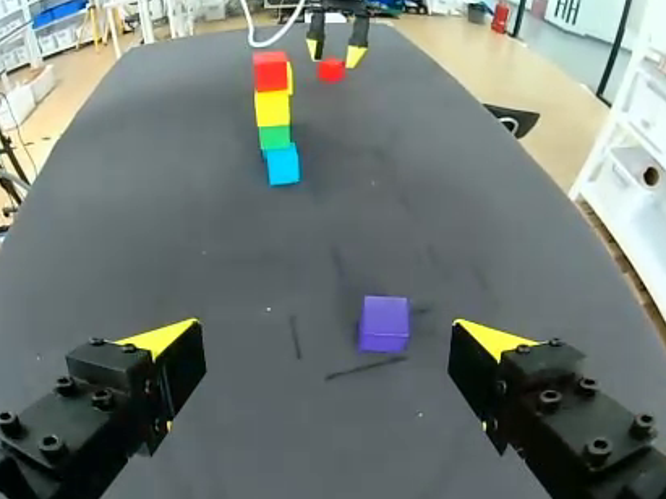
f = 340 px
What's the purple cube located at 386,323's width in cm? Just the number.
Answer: 3.3
